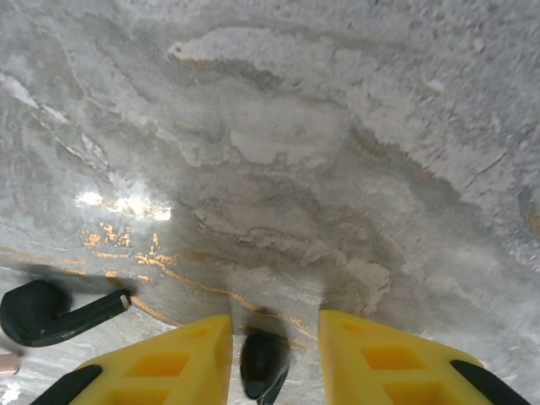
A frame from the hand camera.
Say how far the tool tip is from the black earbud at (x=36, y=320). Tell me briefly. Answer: About 6.2 cm from the black earbud at (x=36, y=320).
